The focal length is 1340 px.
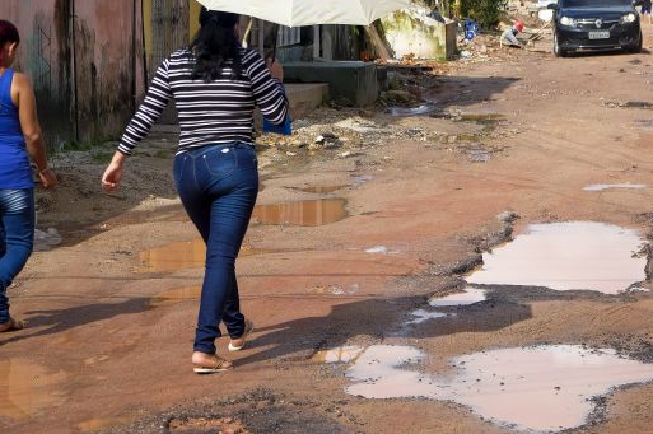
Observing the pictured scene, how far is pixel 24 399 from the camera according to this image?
5973 mm

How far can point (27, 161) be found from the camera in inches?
281

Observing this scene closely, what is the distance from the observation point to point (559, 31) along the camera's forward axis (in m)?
29.9

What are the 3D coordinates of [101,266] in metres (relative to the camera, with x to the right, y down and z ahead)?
(-1.53, 0.34, 9.11)

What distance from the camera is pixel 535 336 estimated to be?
6.96 m

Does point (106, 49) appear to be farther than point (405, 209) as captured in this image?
Yes

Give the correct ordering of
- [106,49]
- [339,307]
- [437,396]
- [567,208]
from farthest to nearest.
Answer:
[106,49], [567,208], [339,307], [437,396]

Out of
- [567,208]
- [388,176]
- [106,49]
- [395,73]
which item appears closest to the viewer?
[567,208]

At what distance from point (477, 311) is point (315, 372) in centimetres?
154

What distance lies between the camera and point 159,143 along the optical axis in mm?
16021

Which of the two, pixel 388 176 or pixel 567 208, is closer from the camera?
pixel 567 208

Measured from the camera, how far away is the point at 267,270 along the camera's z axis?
8.84 m

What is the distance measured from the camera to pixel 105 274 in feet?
29.1

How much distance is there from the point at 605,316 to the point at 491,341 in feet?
2.73

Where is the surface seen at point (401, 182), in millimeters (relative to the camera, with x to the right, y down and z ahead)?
(731, -335, 13032)

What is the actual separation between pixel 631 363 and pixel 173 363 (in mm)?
2214

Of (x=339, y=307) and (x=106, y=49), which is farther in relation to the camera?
(x=106, y=49)

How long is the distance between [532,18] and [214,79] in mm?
40342

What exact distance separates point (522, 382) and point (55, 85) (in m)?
9.97

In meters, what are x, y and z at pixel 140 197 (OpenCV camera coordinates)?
(-1.69, -0.17, 12.20)

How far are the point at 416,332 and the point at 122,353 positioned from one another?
154cm

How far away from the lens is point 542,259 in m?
9.04

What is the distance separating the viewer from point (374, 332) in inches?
279
